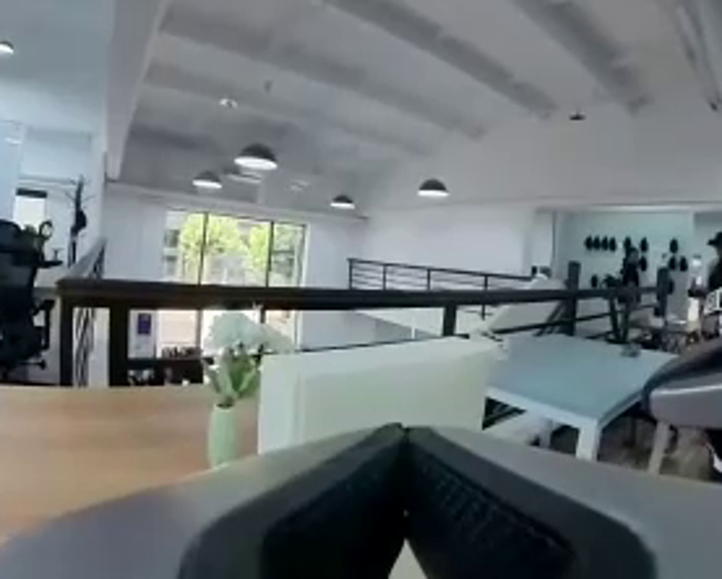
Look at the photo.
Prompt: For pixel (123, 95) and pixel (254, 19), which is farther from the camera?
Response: Pixel (254, 19).

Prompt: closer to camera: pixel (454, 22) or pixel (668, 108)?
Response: Pixel (454, 22).

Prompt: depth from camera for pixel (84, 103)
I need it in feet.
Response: About 14.1 ft.

